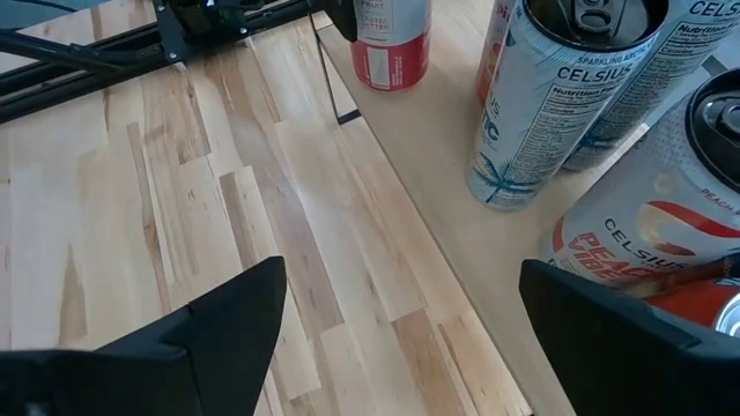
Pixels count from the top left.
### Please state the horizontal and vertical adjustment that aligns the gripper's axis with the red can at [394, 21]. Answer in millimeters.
Go 1mm right and 85mm up.

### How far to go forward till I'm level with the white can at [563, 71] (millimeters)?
About 63mm.

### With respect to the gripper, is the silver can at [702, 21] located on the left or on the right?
Hmm, right.

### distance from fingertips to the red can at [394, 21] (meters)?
The red can at [394, 21] is 0.202m away.

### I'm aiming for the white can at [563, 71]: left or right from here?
Going by the photo, right.

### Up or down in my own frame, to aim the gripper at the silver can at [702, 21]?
The gripper should go up.

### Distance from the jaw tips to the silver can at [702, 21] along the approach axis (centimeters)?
About 8.4cm.

